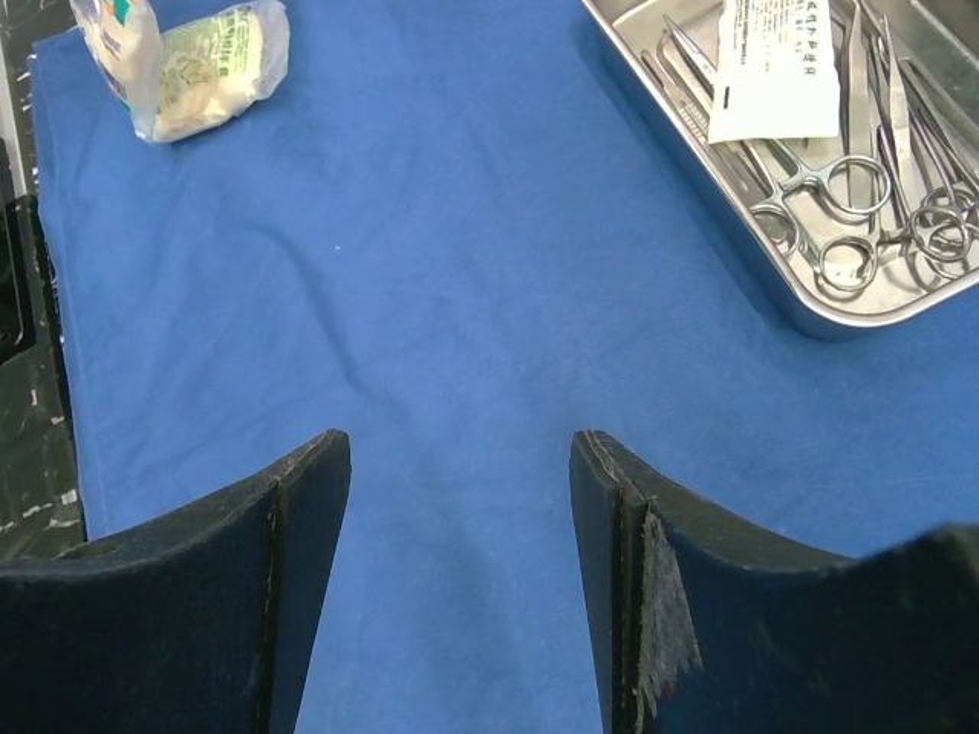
**Question:** What's the z-distance of the white printed packet at [185, 80] from the camera in meters? No need to be exact. Leave out the unit.
**Answer:** 0.38

**Question:** Is the white printed packet at [185, 80] left or right of the gripper, and by how much in meters? No need to be exact.
**Answer:** 0.18 to the left

**Question:** How far is the tray at [909, 283] in front of your fingers, counting only the gripper's forward direction in meters? No need to be exact. Leave out the unit.
**Answer:** 0.12

**Question:** Give the lateral move that would center the gripper on the tray at [909, 283]. Use meters. No need to be exact.
**Answer:** 0.20 to the right

